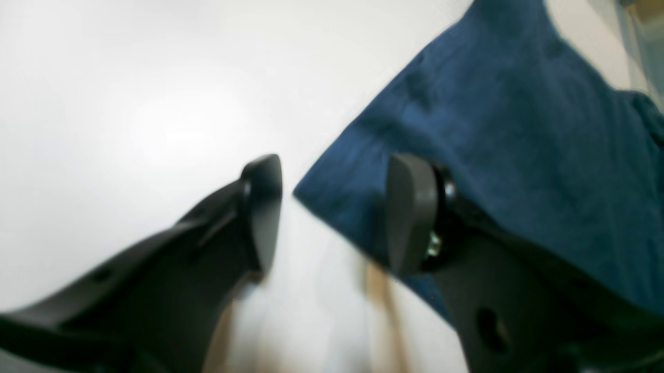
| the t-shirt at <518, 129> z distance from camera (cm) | 20.5 |
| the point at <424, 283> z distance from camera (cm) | 14.5 |
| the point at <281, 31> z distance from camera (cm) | 14.0 |
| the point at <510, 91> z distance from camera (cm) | 20.9 |
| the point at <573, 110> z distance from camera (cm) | 24.5 |
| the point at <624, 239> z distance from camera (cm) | 23.7 |
